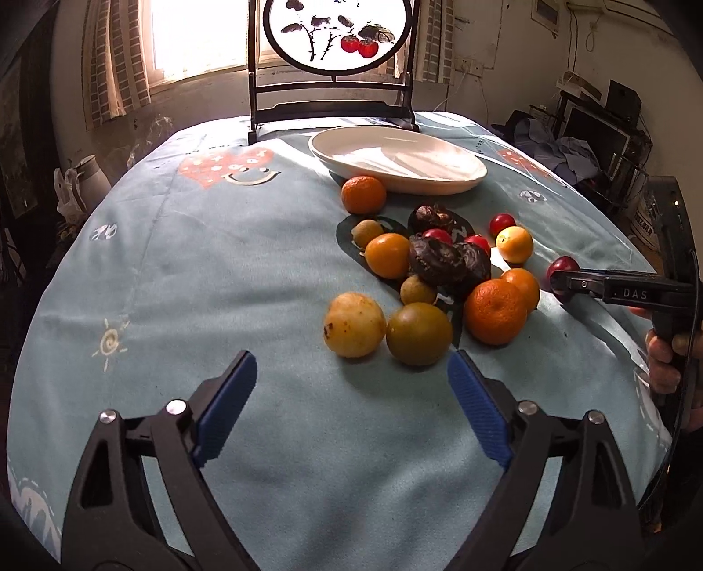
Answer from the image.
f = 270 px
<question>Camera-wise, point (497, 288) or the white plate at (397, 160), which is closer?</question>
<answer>Point (497, 288), it seems.</answer>
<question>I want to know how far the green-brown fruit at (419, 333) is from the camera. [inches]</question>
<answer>Depth: 5.8 inches.</answer>
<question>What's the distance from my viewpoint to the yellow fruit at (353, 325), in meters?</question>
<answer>I'd estimate 0.147 meters.</answer>
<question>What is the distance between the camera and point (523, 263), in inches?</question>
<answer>It's about 9.4 inches away.</answer>
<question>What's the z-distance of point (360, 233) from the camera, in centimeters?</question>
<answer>I'd say 23.0 centimeters.</answer>
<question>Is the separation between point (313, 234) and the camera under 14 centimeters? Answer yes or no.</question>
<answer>No</answer>
